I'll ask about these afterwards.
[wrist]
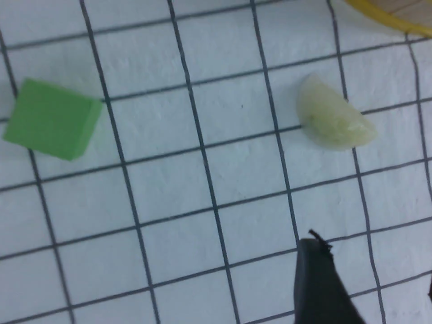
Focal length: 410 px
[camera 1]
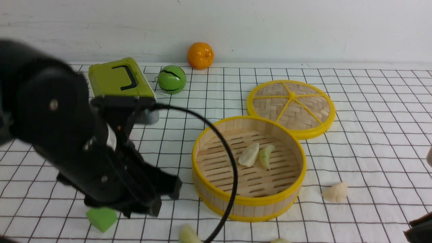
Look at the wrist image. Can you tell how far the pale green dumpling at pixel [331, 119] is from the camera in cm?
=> 26.3 cm.
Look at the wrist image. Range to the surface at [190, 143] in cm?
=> 25.9 cm.
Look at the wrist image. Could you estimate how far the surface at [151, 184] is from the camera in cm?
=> 25.7 cm.
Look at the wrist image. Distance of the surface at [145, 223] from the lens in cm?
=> 25.8 cm.
